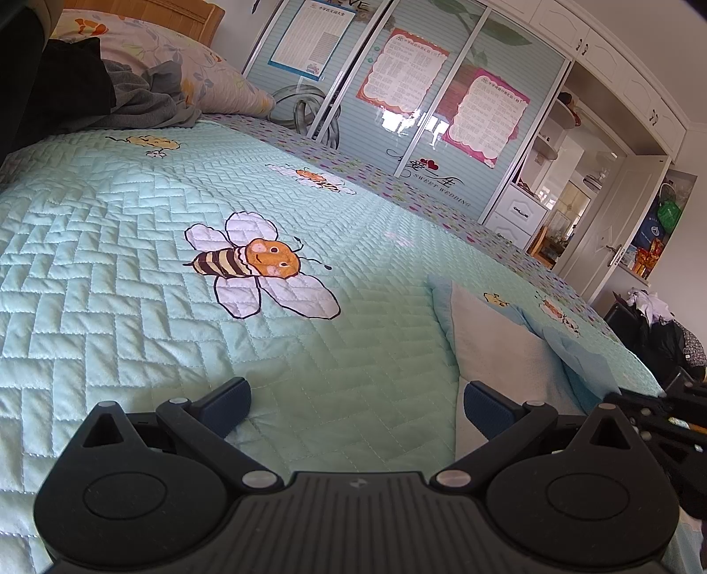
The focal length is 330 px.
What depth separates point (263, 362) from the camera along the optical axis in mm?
163

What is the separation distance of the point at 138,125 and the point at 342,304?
0.51m

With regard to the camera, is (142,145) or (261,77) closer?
(142,145)

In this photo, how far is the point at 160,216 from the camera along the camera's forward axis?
0.23m

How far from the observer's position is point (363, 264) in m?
0.33

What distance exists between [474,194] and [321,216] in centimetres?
209.3

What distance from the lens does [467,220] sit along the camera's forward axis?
4.276ft

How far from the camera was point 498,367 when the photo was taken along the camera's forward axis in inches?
10.13

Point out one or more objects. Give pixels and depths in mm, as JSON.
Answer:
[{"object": "floral pillow", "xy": [212, 75], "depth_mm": 823}, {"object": "quilt", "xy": [133, 287], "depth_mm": 156}]

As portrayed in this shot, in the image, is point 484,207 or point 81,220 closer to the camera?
point 81,220

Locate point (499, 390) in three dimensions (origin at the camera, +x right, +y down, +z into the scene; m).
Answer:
(0.108, 0.063, 0.229)

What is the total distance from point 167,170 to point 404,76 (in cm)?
217.3

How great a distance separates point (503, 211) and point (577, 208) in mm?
3669

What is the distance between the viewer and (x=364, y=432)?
6.07 inches

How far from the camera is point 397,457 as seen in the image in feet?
0.48

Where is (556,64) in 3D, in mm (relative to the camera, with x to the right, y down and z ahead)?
(1452, -1767, 1589)

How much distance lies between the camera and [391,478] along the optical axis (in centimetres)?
6.7

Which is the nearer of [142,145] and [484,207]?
[142,145]
